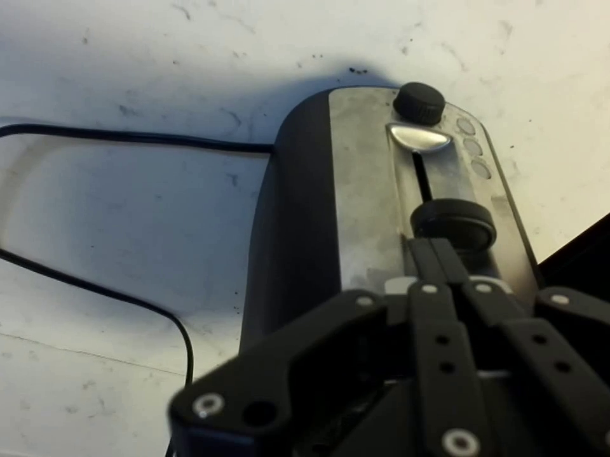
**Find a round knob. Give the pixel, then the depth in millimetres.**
(420, 103), 252 millimetres

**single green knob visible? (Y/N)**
N

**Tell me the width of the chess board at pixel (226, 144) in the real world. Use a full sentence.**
This image doesn't seem to have a chess board in it.

